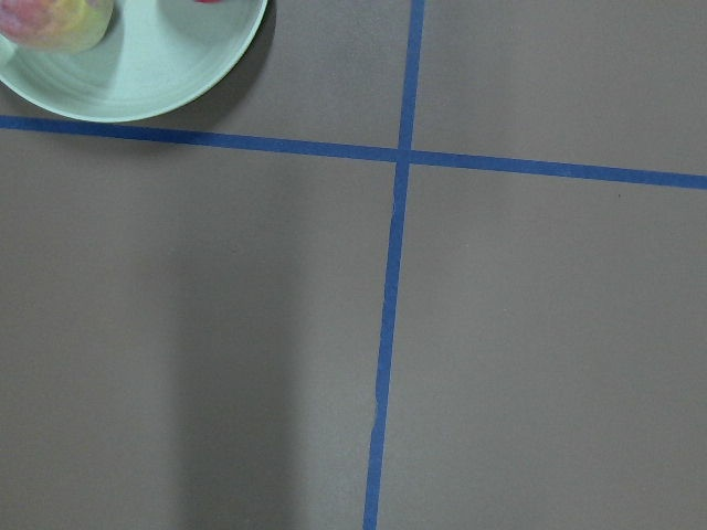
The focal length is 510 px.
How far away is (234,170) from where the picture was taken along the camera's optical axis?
15.12 inches

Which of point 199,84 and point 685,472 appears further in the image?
point 685,472

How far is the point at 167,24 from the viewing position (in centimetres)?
37.4

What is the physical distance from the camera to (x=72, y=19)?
0.325m

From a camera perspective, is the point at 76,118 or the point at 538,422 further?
the point at 538,422

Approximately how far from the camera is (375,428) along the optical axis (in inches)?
15.28

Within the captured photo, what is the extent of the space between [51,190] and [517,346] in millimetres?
372

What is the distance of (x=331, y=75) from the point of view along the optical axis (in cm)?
38.2

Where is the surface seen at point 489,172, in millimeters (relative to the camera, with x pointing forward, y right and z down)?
(384, 103, -68)

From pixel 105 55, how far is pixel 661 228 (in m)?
0.435

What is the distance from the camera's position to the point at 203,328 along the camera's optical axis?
38.6 centimetres

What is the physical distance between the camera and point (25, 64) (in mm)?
367

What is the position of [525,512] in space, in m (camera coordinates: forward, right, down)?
(0.390, 0.131, 0.192)

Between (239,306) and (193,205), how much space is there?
83 mm

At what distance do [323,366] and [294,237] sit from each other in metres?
0.100

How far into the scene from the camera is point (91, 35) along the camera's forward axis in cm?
34.6

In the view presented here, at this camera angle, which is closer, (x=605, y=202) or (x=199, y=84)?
(x=199, y=84)

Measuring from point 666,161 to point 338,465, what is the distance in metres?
0.339

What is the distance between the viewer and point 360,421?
0.388m

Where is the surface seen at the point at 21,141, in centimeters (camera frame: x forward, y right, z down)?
(38.3, -25.1, -9.2)

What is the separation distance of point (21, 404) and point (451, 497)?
33.5 centimetres
